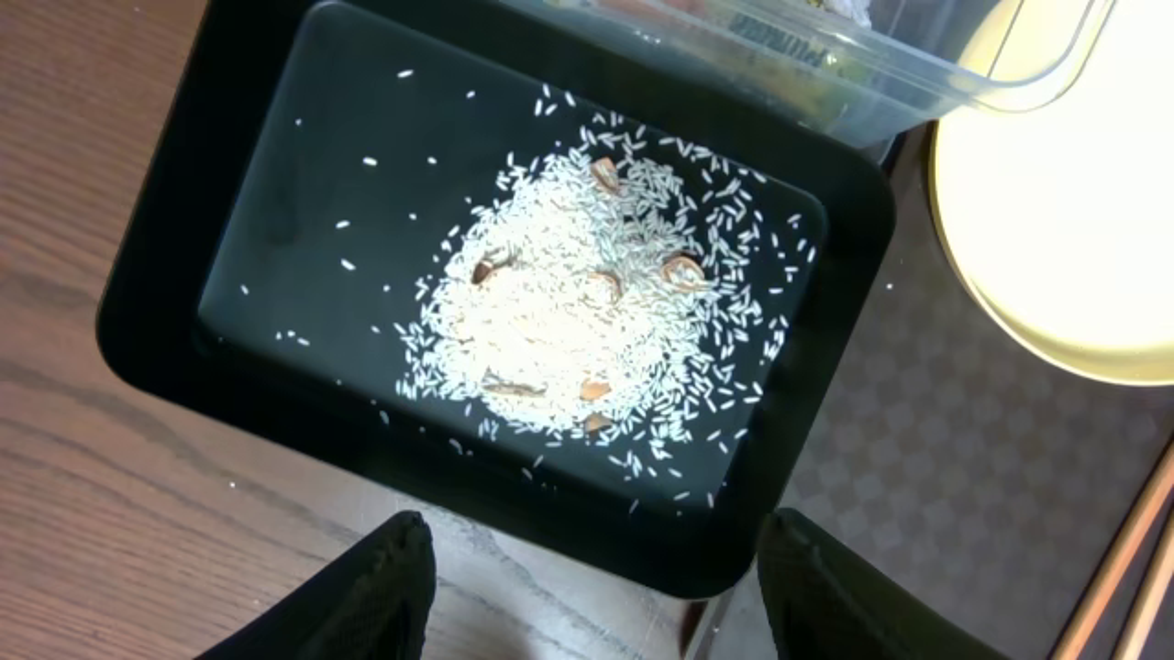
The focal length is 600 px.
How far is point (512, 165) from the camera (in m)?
0.259
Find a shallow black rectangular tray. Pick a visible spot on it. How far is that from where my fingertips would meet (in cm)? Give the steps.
Where the fingertips would meet: at (585, 542), depth ≈ 9.5 cm
Shallow black rectangular tray: at (169, 319), depth ≈ 25.2 cm
Forward = object depth − fingertip depth = 25.2 − 9.5 = 15.7 cm
Right of the fingertips ≈ -17.9 cm
Down from the fingertips ≈ -3.9 cm
Distance = √(forward² + right² + down²) = √(15.7² + (-17.9)² + (-3.9)²) = 24.1 cm
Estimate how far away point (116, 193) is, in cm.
26.3
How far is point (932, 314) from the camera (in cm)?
26.5
